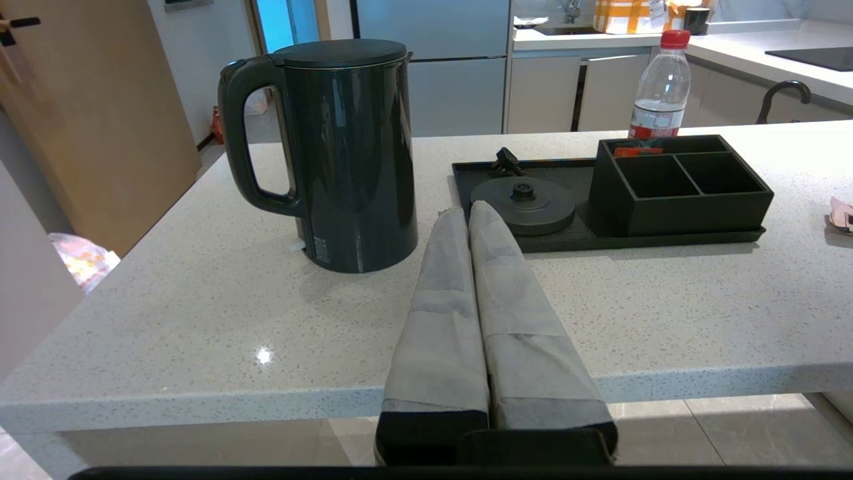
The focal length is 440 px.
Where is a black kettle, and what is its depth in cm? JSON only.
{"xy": [347, 151], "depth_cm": 41.6}
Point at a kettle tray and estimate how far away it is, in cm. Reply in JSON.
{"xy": [600, 231], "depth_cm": 54.7}
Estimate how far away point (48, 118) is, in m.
1.61
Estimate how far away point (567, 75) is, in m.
1.95
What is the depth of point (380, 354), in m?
0.39
